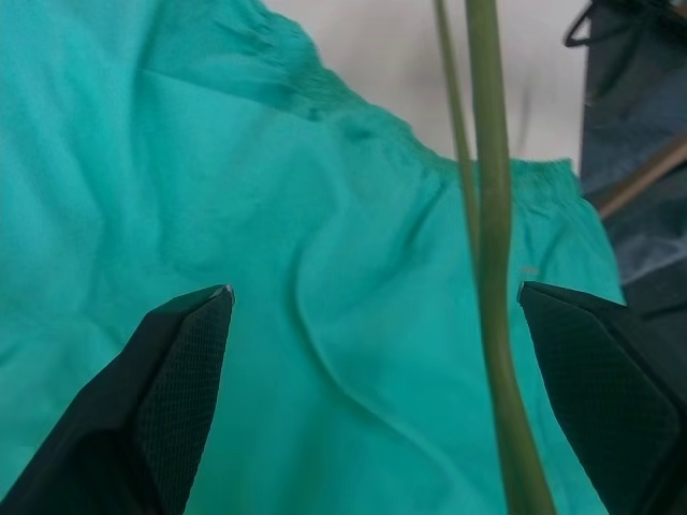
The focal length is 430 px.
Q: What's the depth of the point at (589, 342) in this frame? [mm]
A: ~77 millimeters
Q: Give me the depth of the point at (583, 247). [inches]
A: ~9.0 inches
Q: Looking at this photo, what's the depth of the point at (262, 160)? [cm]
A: ~20.0 centimeters
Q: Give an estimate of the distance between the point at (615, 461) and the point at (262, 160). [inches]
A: ~6.8 inches
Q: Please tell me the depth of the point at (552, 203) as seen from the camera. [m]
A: ~0.244 meters
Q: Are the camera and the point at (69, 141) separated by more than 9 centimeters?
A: yes
